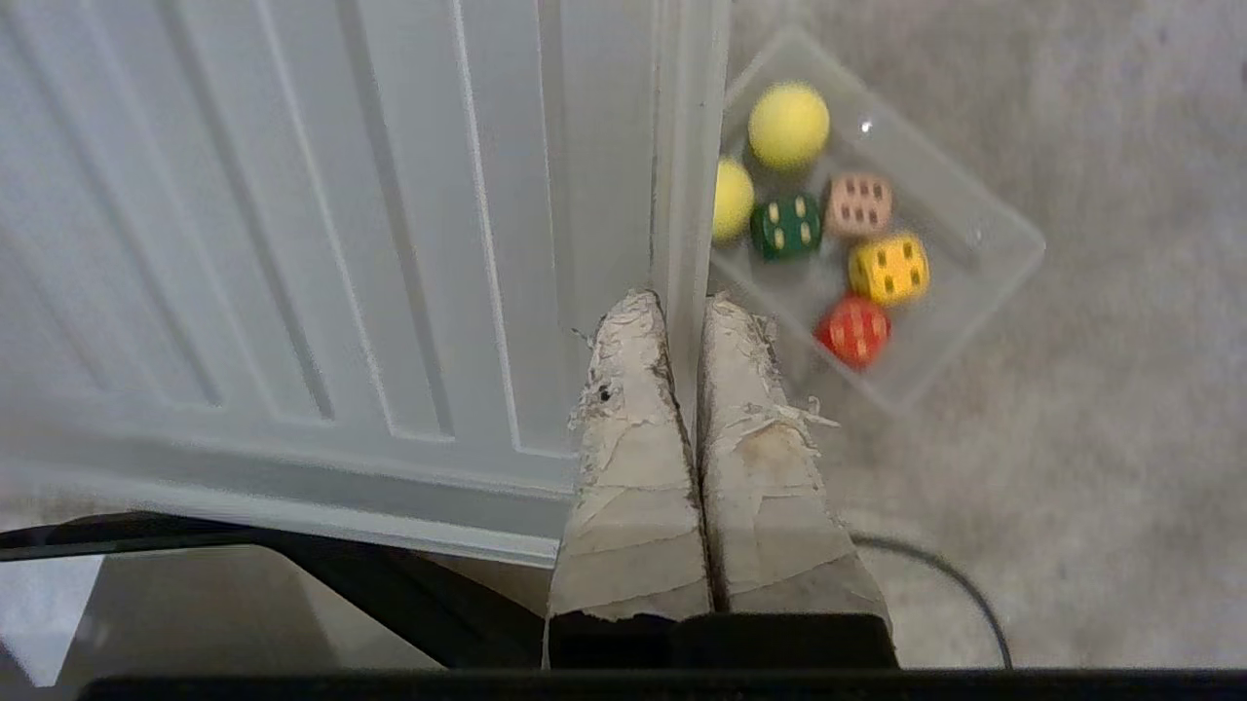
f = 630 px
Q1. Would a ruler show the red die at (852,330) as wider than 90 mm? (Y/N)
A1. N

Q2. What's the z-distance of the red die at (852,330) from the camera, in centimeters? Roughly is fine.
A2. 51 cm

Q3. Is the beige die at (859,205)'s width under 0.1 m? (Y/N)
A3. Y

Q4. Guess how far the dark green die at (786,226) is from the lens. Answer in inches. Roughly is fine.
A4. 20 in

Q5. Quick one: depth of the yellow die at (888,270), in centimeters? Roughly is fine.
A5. 50 cm

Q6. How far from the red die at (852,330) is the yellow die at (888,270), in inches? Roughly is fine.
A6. 2 in

